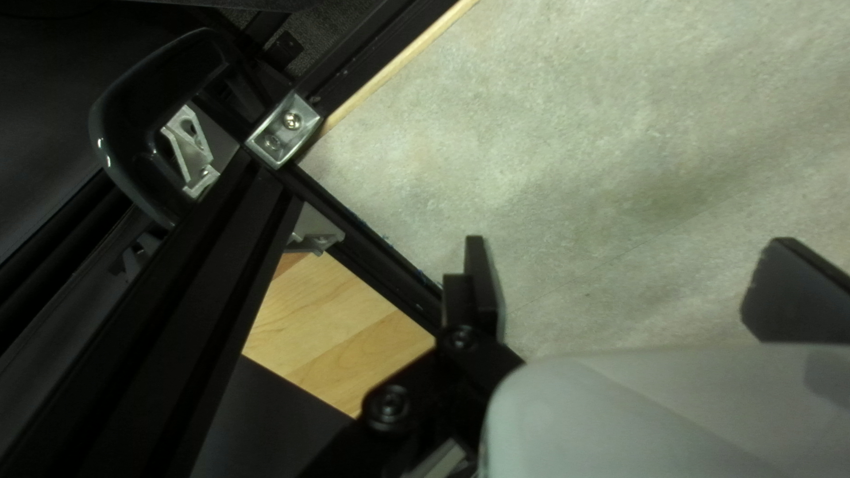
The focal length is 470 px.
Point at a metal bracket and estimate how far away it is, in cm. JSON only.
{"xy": [287, 128], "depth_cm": 23.1}
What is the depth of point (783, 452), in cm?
6.4
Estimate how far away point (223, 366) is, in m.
0.16
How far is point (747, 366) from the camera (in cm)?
7.8
